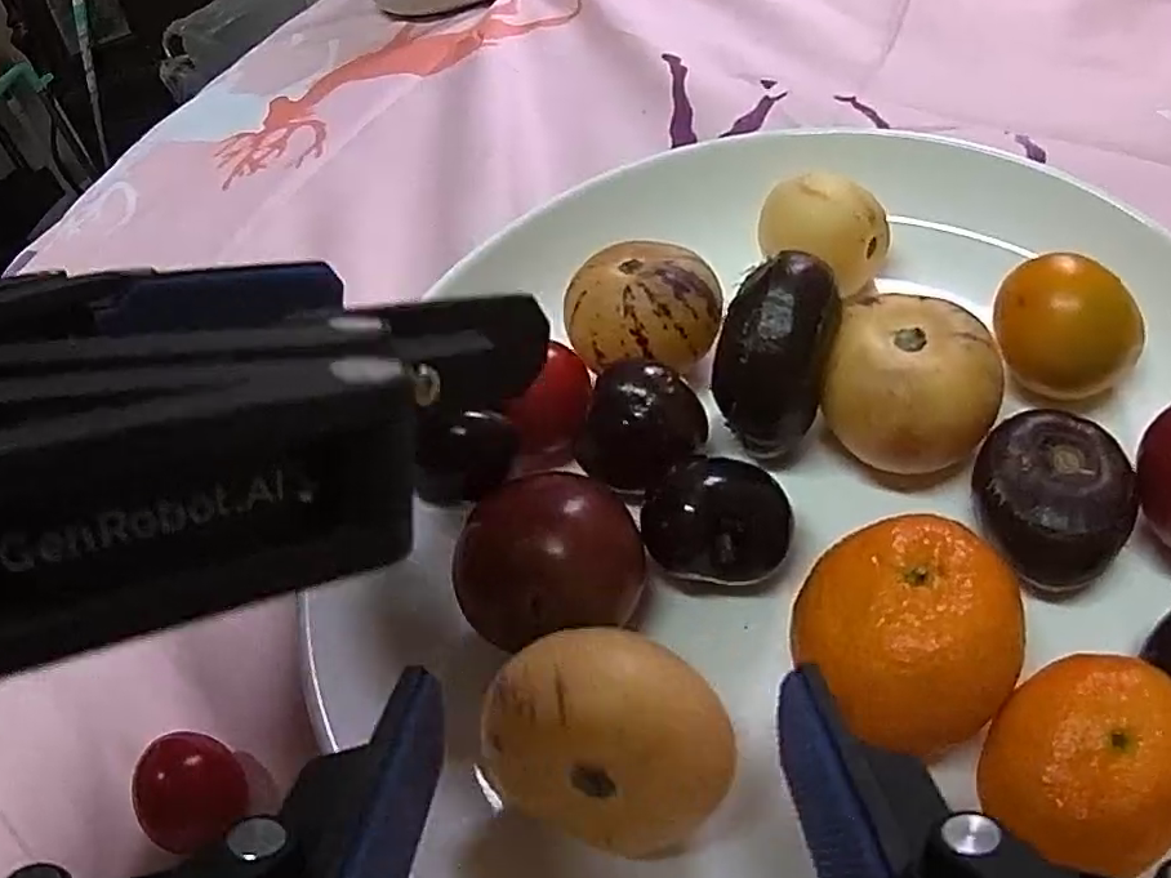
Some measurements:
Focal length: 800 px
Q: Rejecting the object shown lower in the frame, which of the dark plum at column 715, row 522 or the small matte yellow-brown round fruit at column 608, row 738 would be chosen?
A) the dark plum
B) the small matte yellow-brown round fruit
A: A
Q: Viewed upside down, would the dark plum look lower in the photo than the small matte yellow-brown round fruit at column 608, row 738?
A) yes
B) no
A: A
